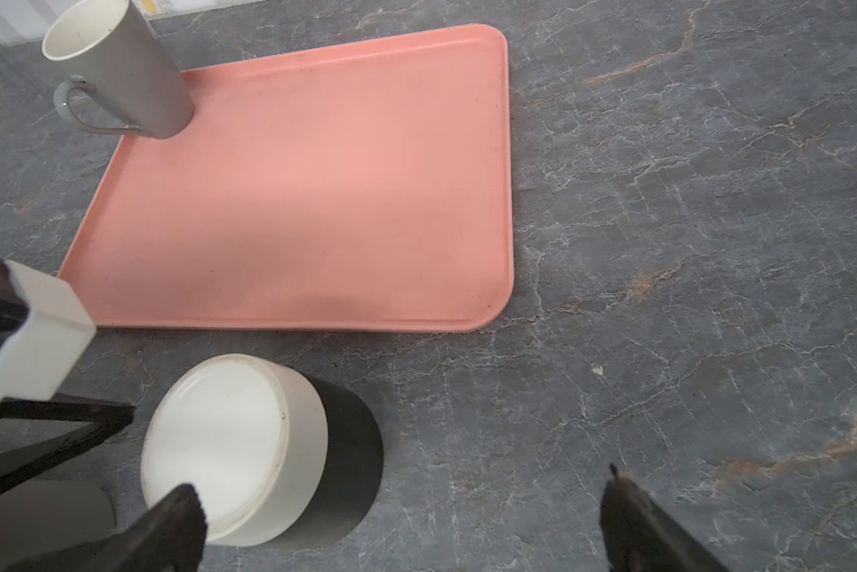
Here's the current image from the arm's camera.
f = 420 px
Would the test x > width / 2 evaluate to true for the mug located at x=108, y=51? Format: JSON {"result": "no"}
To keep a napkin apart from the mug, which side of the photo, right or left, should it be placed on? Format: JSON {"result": "right"}
